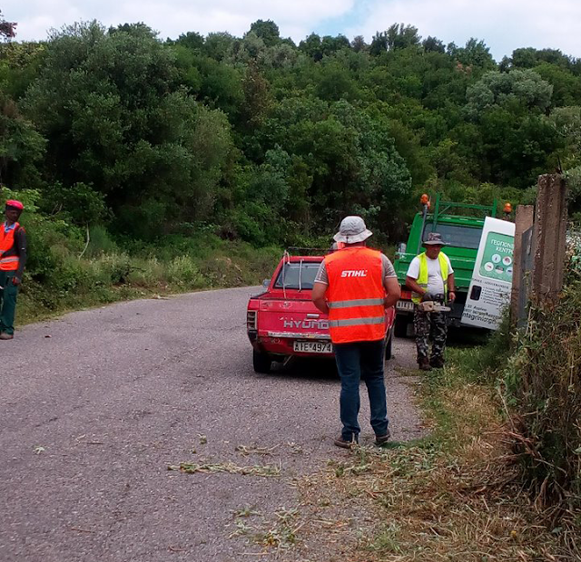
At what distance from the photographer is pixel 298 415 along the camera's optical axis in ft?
25.4

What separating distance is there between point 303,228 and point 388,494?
38.6 m

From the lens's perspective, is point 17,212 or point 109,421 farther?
point 17,212

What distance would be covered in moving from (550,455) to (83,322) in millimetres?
11271

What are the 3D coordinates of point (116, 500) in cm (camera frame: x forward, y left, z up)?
(508, 113, -143)

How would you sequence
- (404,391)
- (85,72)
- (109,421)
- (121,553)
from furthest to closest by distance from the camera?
(85,72), (404,391), (109,421), (121,553)

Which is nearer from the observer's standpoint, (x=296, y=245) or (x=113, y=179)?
(x=113, y=179)

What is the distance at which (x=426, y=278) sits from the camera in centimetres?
1046

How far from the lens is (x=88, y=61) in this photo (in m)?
30.3

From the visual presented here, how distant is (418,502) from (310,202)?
4011cm

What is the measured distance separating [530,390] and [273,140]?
43562 mm

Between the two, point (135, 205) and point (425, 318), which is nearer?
point (425, 318)

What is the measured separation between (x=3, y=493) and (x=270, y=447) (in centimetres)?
220

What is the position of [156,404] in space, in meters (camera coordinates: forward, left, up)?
(7.94, 1.36, -1.26)

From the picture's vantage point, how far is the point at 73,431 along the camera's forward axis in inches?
266

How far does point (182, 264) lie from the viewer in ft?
89.5

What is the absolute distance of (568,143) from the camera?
65.8 feet

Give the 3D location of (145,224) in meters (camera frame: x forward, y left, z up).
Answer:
(31.92, 5.92, 2.32)

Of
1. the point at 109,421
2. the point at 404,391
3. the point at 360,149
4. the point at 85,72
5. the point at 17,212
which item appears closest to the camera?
the point at 109,421

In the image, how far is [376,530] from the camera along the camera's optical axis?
15.1 ft

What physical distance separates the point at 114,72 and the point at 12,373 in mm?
23704

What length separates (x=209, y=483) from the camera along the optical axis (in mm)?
5516

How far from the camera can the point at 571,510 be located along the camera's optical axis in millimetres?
4223
